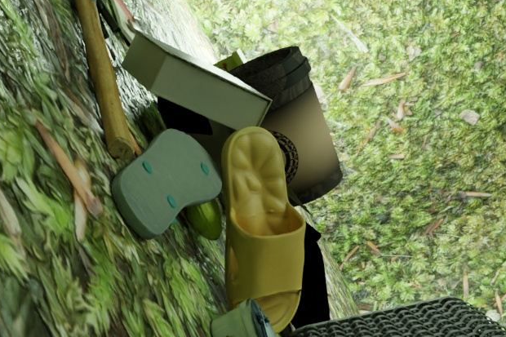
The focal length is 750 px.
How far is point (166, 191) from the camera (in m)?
0.799
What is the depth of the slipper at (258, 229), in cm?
92.4
